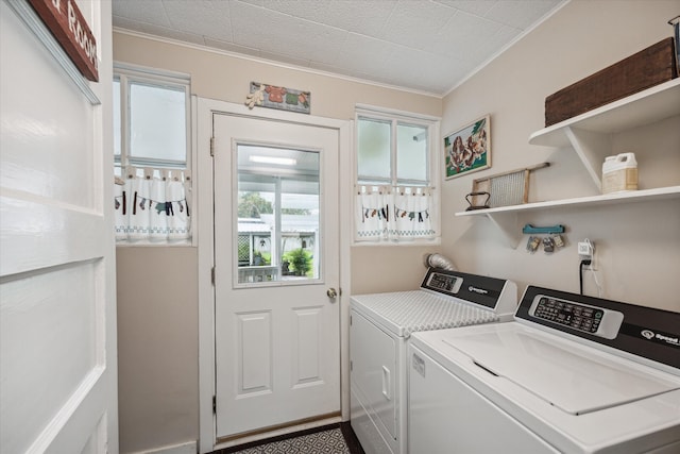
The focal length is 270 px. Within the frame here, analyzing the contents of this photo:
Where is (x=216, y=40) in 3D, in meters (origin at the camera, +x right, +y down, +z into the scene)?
(-0.76, -1.14, 1.66)

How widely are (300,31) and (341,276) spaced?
1.58 m

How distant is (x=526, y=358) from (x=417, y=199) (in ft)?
4.66

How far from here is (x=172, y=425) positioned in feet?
5.42

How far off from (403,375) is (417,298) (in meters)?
0.68

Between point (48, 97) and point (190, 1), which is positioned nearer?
point (48, 97)

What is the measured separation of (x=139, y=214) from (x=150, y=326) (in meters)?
0.68

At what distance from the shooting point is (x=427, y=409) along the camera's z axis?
1.09 meters

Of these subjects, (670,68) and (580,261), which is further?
(580,261)

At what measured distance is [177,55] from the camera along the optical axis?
5.46 feet

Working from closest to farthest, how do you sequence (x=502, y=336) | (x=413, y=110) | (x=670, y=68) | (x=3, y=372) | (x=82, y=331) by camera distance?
(x=3, y=372)
(x=82, y=331)
(x=670, y=68)
(x=502, y=336)
(x=413, y=110)

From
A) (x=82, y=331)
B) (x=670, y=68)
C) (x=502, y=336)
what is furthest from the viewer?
(x=502, y=336)

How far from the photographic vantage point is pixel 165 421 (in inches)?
64.6

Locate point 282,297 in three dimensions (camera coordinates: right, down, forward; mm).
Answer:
(-402, 486, 1876)

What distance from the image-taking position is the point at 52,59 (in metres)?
0.49

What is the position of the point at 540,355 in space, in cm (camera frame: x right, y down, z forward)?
(75, 48, 101)

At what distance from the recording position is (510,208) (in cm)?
143

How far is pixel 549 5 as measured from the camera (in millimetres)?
1400

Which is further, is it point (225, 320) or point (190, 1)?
point (225, 320)

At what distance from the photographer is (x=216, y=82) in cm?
174

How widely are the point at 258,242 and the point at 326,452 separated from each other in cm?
140

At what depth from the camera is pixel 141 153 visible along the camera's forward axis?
65.7 inches

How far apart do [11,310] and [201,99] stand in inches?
65.2
